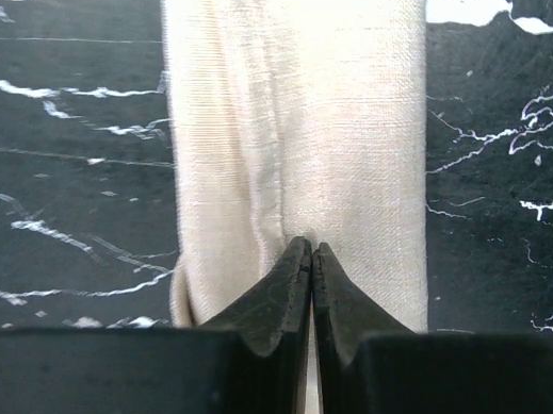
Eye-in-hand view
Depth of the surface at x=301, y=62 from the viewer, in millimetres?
142 mm

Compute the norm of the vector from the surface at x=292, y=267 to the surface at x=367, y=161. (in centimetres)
5.3 cm

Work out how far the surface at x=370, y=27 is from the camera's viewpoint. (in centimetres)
13.7 cm

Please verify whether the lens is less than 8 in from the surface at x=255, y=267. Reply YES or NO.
YES

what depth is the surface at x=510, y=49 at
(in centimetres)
14.8 cm

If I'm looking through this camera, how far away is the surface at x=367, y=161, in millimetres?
149 mm

